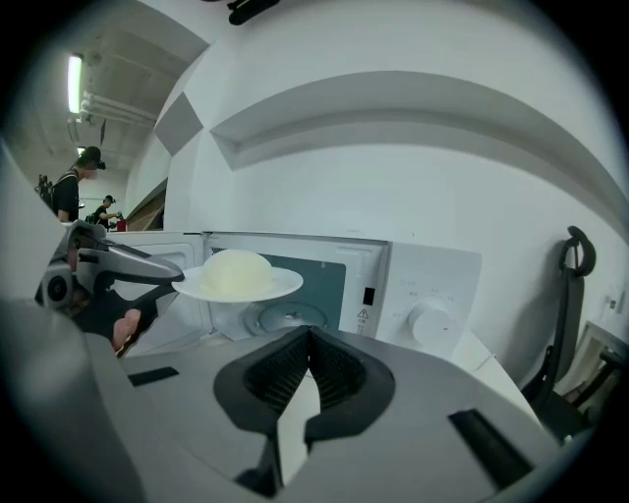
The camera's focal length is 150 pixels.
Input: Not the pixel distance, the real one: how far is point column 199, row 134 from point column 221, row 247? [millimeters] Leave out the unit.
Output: 649
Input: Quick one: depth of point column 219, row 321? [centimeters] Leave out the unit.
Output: 28.9
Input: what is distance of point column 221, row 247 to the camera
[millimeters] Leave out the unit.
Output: 256
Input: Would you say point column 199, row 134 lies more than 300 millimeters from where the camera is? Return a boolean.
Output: True
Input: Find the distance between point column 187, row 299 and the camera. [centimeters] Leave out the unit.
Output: 23.5
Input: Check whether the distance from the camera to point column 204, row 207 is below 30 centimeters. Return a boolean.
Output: False
